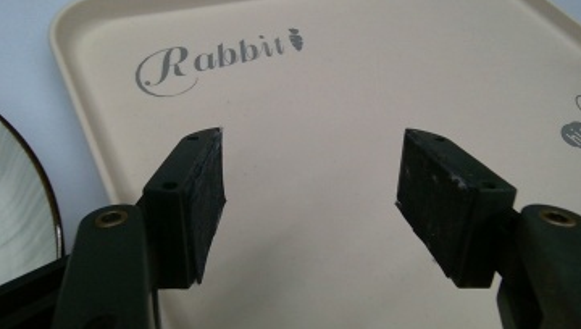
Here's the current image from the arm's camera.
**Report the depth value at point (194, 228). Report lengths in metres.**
Approx. 0.075 metres.

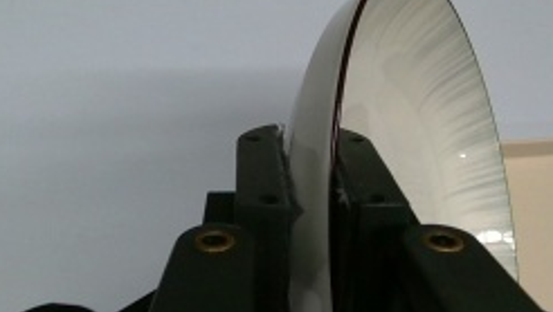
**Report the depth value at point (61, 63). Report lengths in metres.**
Approx. 0.259 metres.

